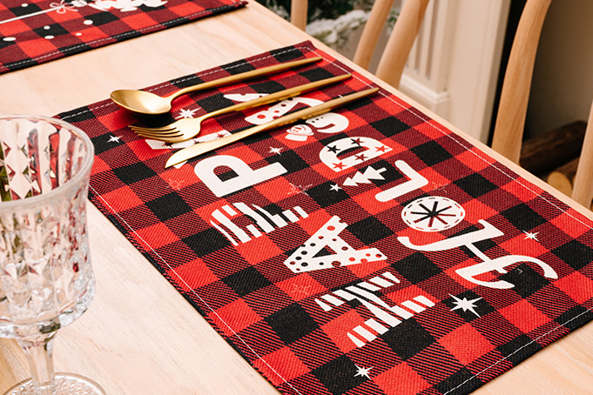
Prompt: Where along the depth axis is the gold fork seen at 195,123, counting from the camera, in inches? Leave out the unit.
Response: 43.6

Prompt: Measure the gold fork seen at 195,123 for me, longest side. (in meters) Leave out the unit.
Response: 0.198

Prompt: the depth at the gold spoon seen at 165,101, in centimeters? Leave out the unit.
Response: 112.6

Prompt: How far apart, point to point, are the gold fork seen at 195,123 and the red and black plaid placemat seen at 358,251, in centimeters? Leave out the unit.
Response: 22.0

